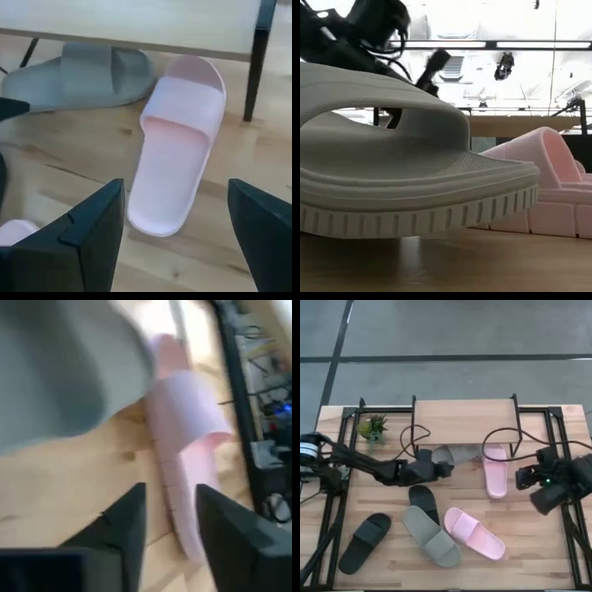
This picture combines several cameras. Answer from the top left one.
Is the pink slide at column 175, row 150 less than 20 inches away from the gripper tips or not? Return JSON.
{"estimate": true}
